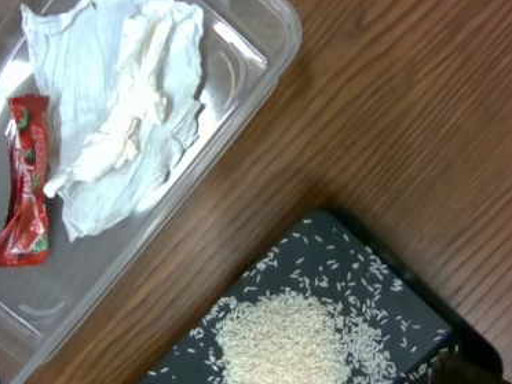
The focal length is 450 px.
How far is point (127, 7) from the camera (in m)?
0.31
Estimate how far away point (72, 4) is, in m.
0.33
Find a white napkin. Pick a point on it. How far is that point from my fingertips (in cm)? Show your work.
Where the fingertips would meet: pixel (211, 375), depth ~ 9.5 cm
White napkin: pixel (113, 50), depth ~ 32.4 cm
Forward = object depth - fingertip depth = 32.4 - 9.5 = 22.9 cm
Right of the fingertips ~ -7.2 cm
Down from the fingertips ~ -15.2 cm
Total distance = sqrt(forward**2 + right**2 + down**2) = sqrt(22.9**2 + (-7.2)**2 + (-15.2)**2) = 28.4 cm
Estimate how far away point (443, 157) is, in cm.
32.9
